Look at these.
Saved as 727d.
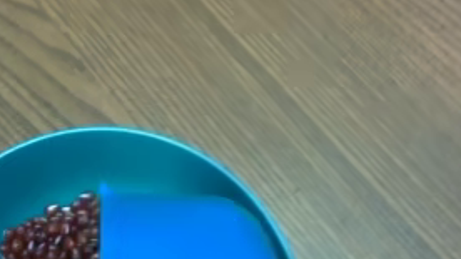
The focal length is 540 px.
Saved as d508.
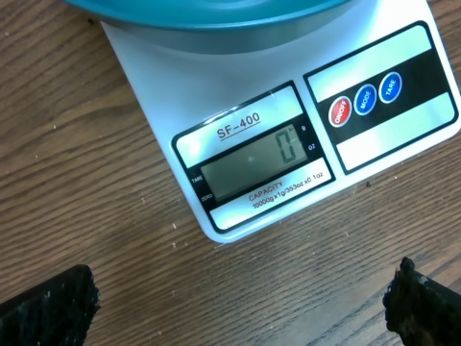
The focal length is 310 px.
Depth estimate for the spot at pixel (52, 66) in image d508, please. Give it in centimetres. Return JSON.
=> {"estimate_cm": 18.1}
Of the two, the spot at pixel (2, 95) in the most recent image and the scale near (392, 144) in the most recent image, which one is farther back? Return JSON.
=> {"estimate": "spot at pixel (2, 95) in the most recent image"}
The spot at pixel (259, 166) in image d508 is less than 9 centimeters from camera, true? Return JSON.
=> {"estimate": false}
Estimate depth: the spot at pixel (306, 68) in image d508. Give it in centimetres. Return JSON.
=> {"estimate_cm": 15.4}
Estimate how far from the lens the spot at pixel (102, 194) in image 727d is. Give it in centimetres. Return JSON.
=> {"estimate_cm": 20.0}
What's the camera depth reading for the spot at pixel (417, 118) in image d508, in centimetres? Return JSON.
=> {"estimate_cm": 15.7}
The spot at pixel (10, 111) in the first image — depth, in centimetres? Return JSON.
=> {"estimate_cm": 33.1}
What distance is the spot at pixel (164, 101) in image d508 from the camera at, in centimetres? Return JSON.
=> {"estimate_cm": 15.7}
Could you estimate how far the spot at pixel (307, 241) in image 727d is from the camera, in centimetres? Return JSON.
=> {"estimate_cm": 33.2}
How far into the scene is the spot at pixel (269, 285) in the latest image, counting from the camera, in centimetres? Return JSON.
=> {"estimate_cm": 17.7}
